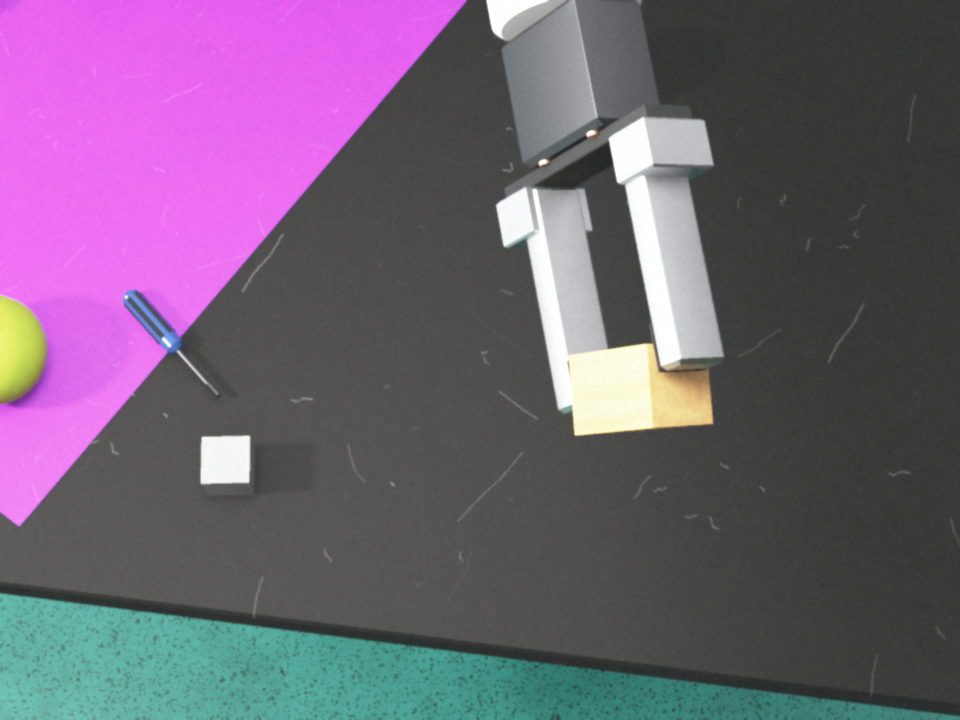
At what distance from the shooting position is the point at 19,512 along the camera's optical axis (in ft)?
3.836

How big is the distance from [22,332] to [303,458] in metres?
0.175

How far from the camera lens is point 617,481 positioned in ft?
3.852

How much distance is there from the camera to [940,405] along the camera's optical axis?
1188mm

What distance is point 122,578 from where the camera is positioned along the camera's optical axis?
115.7 cm

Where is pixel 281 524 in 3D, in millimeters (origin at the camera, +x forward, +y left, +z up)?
(1167, 114, -94)

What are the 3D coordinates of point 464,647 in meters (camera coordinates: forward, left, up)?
(1.154, 0.009, -0.163)

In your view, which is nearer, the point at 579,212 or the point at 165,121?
the point at 579,212

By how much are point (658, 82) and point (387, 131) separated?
0.557 feet

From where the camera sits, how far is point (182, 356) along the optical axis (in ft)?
3.905

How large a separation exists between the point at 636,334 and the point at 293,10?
0.299 metres

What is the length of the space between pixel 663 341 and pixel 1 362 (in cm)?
49.8

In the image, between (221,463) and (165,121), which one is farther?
(165,121)

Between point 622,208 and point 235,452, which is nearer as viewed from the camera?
point 235,452

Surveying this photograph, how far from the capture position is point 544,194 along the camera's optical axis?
84.6 cm

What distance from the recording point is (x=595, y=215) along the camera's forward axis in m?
1.227

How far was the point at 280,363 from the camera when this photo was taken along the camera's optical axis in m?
1.198
